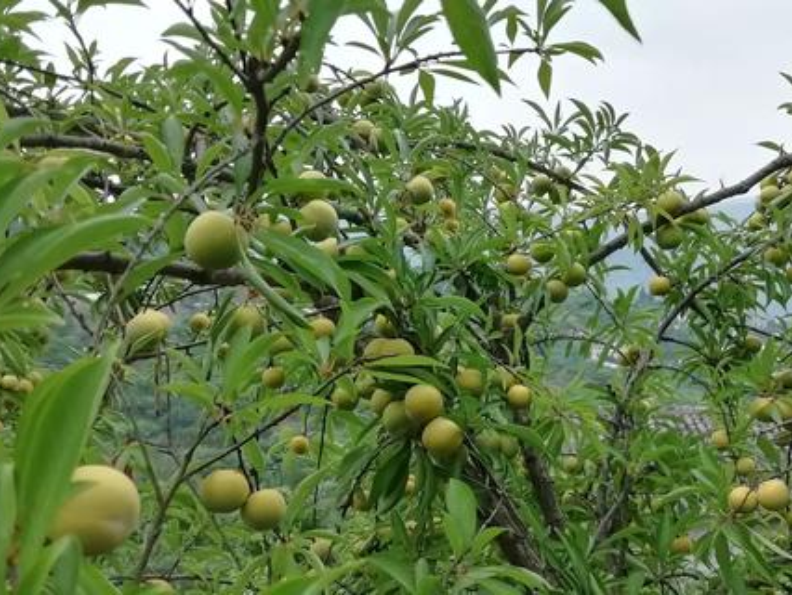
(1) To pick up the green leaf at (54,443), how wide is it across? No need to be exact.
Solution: 28 millimetres
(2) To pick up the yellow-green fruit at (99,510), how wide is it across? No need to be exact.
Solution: 39 millimetres
